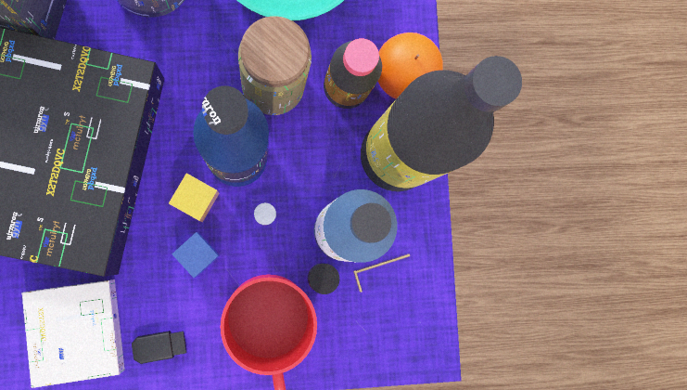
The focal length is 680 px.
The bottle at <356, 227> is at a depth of 51 centimeters.
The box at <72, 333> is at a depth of 62 centimeters.
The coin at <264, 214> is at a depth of 68 centimeters.
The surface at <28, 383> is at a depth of 64 centimeters.
